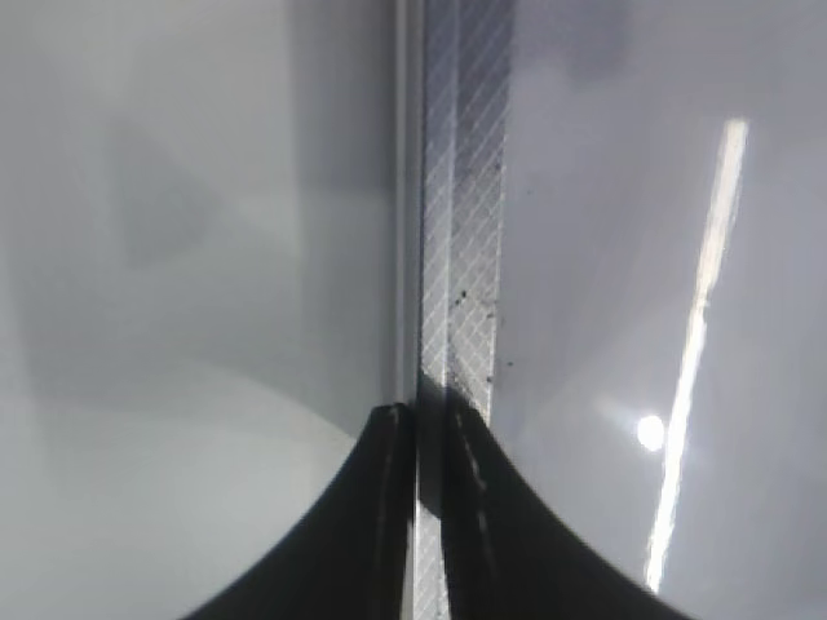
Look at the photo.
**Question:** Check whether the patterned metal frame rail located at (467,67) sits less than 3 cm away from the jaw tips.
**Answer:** No

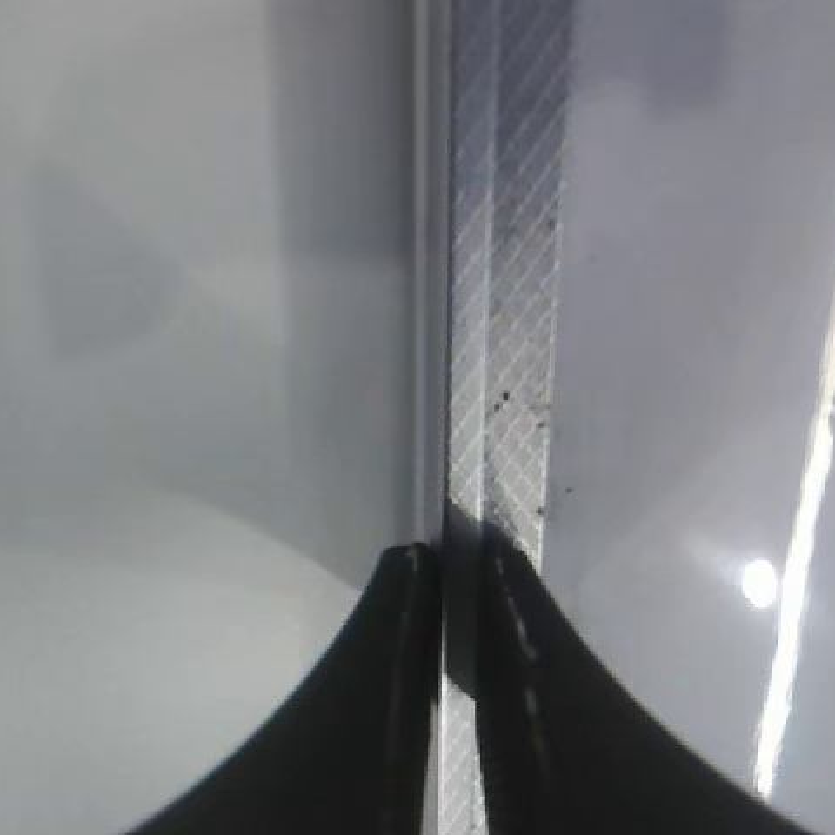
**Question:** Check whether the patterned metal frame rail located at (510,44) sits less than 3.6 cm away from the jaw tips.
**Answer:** No

